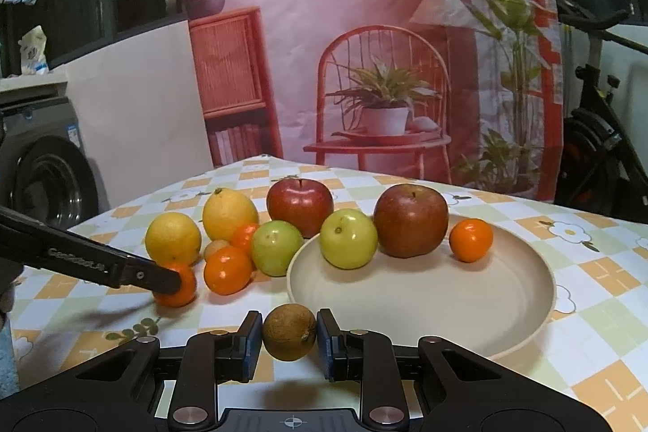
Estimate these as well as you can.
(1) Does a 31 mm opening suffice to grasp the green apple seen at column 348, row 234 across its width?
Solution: no
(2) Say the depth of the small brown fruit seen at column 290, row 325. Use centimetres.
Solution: I'd estimate 13.6 cm.
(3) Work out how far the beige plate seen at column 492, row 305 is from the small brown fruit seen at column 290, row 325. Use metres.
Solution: Close to 0.155 m.
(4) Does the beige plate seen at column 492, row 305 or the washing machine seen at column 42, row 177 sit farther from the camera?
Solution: Looks like the washing machine.
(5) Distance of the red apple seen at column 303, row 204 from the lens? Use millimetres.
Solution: I'd estimate 311 mm.
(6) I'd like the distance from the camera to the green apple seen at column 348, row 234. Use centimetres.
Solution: Maybe 25.2 cm.
